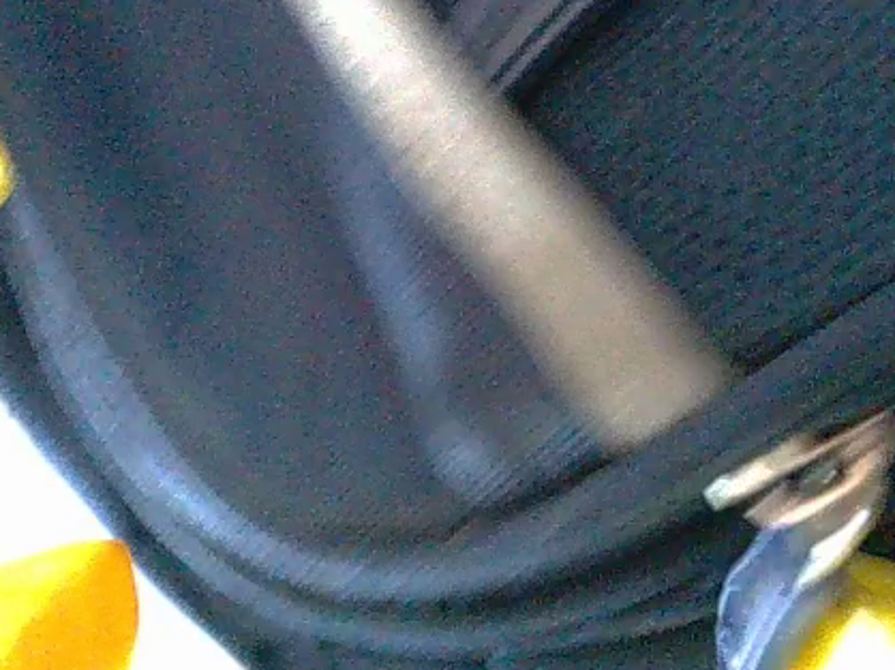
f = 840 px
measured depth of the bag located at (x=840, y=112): 2.7 inches
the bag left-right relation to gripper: Right
